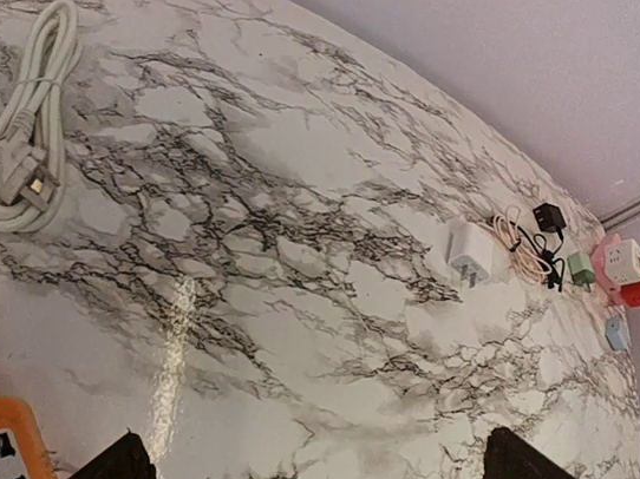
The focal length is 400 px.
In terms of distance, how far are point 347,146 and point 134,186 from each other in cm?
19.2

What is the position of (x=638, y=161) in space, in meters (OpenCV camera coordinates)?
(0.612, -0.156, 0.591)

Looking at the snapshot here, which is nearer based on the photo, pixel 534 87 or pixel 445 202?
pixel 445 202

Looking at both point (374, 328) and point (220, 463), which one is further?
point (374, 328)

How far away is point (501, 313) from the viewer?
374 millimetres

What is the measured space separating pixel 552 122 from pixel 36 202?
2.219 ft

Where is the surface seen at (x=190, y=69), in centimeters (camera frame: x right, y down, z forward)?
(-10.4, -13.9, 29.4)

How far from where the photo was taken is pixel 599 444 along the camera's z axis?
40.1cm

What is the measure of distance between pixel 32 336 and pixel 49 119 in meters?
0.127

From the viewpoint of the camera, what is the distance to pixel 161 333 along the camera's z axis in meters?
0.202

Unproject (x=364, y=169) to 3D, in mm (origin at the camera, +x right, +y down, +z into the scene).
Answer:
(39, -62, 349)

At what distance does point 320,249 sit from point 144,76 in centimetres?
18.8

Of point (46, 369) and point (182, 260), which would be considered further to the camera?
point (182, 260)

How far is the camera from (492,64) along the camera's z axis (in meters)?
0.489

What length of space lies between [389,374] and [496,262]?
0.210 metres

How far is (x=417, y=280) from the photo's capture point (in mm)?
326

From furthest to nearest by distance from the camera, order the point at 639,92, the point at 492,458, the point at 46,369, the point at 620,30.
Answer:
1. the point at 639,92
2. the point at 620,30
3. the point at 46,369
4. the point at 492,458

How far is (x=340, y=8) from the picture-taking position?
44.4 centimetres

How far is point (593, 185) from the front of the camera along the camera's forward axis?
2.191 ft

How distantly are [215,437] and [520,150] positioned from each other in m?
0.643

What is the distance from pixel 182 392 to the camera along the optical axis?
7.66 inches

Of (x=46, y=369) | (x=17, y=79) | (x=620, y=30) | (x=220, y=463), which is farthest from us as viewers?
(x=620, y=30)

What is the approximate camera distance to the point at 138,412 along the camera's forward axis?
0.583 feet
